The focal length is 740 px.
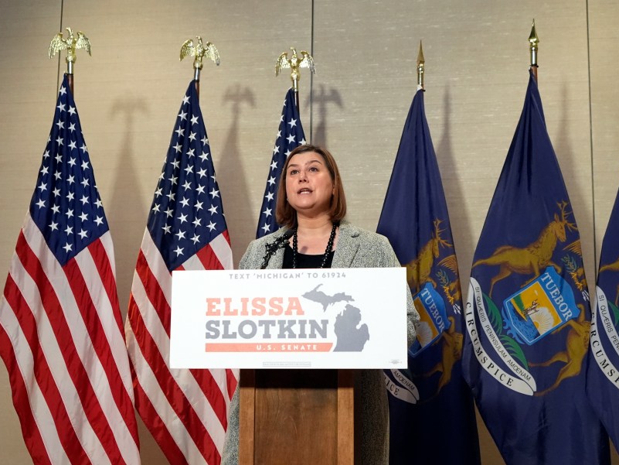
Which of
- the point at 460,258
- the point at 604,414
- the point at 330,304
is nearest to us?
the point at 330,304

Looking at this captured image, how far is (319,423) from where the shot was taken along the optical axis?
186 centimetres

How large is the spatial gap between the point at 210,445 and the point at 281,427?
62.3 inches

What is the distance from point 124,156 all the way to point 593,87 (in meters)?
2.48

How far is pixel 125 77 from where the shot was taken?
4138mm

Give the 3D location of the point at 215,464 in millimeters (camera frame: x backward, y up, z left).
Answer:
(-3327, -1042, 424)

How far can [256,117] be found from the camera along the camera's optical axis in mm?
3984

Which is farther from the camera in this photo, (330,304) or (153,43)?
(153,43)

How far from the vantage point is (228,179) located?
3.97m

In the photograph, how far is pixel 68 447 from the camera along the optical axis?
10.6ft

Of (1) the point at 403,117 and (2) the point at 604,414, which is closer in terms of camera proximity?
(2) the point at 604,414

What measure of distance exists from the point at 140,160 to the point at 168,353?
1.18 m

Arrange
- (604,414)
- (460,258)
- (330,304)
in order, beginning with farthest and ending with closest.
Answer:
(460,258), (604,414), (330,304)

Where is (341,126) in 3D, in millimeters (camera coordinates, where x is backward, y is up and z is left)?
(-3906, 558, -171)

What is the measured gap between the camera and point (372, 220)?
3813 mm

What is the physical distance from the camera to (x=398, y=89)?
3892 mm

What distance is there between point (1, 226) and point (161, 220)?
3.70ft

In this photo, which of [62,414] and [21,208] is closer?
[62,414]

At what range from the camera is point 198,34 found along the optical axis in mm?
4105

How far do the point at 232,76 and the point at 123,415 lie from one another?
1867 mm

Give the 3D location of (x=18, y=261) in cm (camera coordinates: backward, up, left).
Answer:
(-337, -13, 133)

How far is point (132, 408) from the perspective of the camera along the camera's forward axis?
3.28 m

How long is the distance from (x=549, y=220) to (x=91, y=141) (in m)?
2.46
